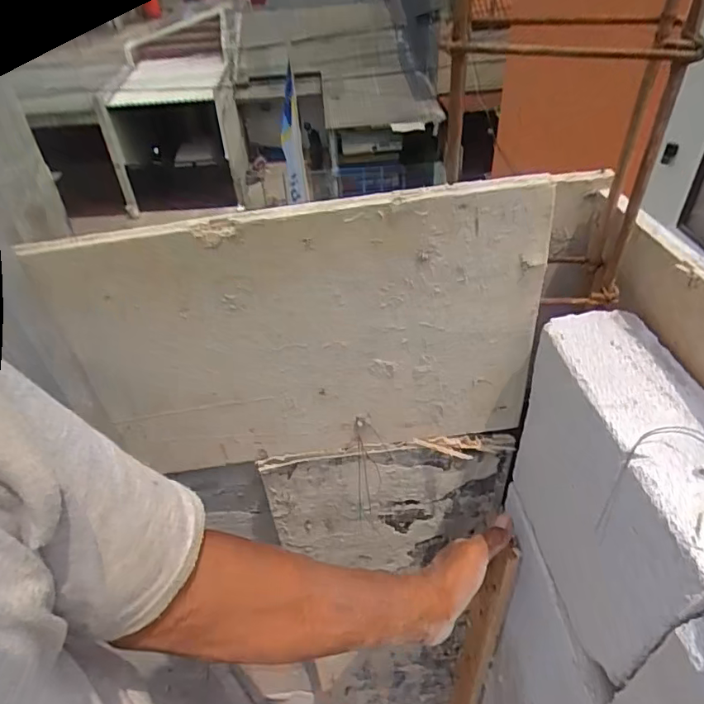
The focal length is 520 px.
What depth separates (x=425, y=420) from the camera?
47.4 cm

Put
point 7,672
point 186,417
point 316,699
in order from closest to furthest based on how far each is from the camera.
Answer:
point 7,672, point 186,417, point 316,699

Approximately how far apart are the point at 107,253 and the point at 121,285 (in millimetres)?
25

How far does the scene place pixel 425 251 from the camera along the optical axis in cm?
36.1

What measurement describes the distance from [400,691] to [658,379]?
81.8cm

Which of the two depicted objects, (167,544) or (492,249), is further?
(492,249)

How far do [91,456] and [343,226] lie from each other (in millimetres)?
204

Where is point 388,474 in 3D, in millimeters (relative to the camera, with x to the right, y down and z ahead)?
(37, 122, 516)

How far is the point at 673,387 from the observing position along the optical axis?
1.121 ft

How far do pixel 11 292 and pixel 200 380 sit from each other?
0.466ft

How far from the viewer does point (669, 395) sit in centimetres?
33.6

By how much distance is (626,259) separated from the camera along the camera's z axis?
0.385 meters

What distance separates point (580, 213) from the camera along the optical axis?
46.7 cm

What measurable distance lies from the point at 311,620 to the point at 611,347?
0.991 ft

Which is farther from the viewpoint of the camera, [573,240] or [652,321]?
[573,240]

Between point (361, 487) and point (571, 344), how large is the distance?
0.836ft

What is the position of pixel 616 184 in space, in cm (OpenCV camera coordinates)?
(20.3, -12.8, 39.9)

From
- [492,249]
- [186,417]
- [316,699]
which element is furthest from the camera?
[316,699]

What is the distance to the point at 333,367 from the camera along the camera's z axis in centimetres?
42.3

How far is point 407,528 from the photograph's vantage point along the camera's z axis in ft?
1.916

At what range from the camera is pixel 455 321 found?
40.4 cm

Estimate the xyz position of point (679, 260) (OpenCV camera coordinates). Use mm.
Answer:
(218, -61, 347)

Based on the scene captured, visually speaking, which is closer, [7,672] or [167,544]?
[7,672]
